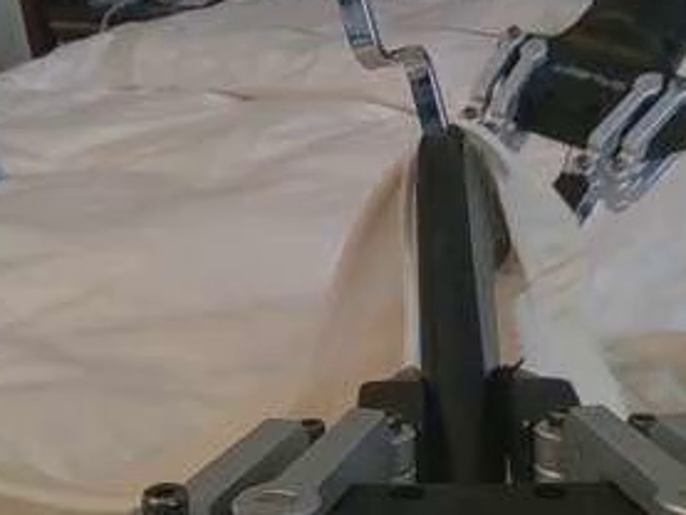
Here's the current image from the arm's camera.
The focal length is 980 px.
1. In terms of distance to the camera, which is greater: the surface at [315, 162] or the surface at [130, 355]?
That would be the surface at [315, 162].
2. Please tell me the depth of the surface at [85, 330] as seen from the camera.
Its depth is about 68.1 cm.
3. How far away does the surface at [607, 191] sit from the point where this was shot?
The depth is 38.9 cm.
